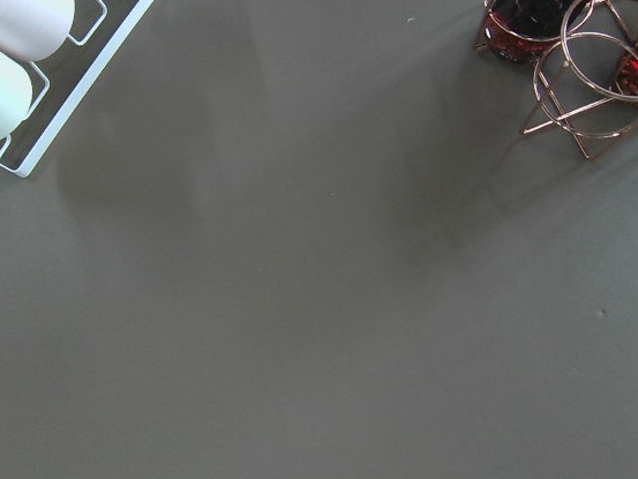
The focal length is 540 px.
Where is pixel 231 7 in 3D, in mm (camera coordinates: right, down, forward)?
(-81, -215, 495)

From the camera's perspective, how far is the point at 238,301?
0.429 m

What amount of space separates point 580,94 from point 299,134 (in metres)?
0.242

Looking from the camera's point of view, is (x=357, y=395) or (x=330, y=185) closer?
(x=357, y=395)

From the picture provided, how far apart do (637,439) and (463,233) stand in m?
0.193

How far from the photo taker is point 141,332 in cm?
42.9

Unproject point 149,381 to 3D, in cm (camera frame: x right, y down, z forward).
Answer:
(-13.1, 11.0, 41.9)

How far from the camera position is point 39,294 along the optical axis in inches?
17.41

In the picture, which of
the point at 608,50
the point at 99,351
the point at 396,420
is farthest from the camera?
the point at 608,50

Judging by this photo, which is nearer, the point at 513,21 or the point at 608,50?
the point at 513,21

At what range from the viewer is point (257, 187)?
1.479 ft

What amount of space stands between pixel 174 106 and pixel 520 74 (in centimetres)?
30.3

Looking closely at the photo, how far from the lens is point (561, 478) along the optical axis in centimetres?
38.2

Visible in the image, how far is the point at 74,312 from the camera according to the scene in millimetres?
437

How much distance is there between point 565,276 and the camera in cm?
41.5

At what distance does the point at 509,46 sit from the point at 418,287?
21.3cm

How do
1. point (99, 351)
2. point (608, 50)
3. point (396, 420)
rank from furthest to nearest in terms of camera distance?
point (608, 50) > point (99, 351) > point (396, 420)

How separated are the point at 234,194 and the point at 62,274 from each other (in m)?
0.155

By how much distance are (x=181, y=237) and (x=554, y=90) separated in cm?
33.7

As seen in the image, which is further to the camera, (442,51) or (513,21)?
(442,51)

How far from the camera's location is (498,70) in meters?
0.461

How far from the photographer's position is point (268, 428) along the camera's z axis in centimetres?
40.5

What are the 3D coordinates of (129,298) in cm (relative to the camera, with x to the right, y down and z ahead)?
(-15.3, 4.7, 43.6)
